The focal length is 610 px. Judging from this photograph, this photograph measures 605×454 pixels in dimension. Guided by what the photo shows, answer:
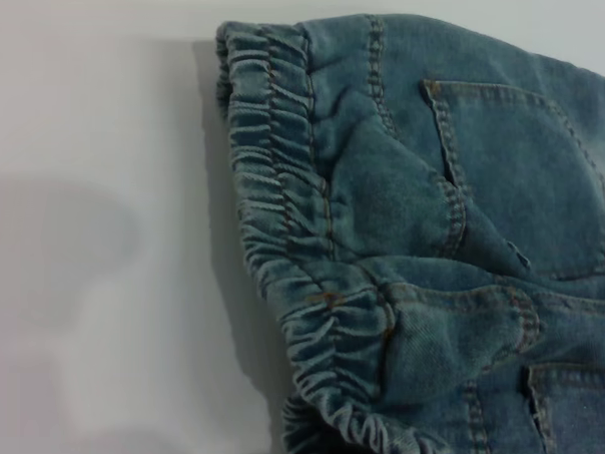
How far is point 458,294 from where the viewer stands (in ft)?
0.911

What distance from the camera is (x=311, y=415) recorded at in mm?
255

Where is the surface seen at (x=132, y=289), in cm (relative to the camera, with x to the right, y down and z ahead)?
(-7.4, 2.7, 26.6)

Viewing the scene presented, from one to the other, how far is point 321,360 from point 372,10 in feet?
0.858

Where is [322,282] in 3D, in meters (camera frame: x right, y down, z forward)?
(0.008, 0.024, 0.264)

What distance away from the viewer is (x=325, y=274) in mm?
267

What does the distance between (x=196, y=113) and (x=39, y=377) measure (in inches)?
5.90

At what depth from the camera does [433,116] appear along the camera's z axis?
35.2 cm

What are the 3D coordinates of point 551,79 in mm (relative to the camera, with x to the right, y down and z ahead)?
(166, -98, 413)

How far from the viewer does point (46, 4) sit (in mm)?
312

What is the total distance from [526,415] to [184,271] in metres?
0.169

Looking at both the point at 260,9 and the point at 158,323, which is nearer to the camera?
the point at 158,323

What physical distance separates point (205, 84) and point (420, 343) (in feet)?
0.587

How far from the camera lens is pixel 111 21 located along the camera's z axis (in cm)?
32.2

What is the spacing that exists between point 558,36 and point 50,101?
395 mm

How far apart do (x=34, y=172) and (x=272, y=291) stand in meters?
0.118

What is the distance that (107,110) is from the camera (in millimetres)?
298

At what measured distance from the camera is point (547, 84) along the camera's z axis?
40.8 centimetres

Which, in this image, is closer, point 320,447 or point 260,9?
point 320,447

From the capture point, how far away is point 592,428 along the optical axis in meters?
0.293
